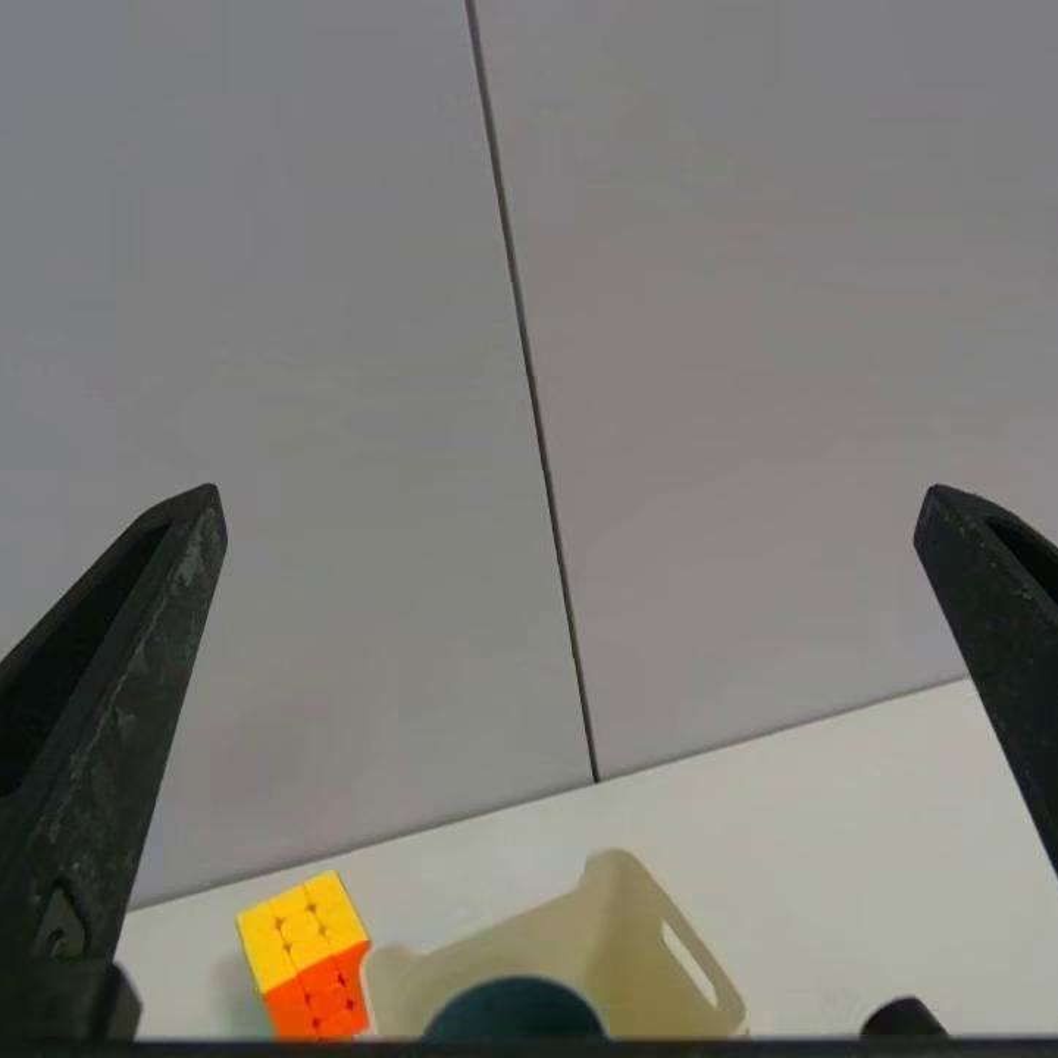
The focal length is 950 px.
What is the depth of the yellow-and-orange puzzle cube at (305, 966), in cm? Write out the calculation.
Physical span ≈ 5.5 cm
Endpoints: (257, 985), (369, 942)
Span in pixels = √((369 − 257)² + (985 − 942)²) = 120 px
Depth = focal length × physical span ÷ span in pixels = 950 × 5.5 ÷ 120 = 43.5 cm
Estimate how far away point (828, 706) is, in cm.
62.2
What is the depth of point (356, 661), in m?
0.541
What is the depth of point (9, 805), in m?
0.072
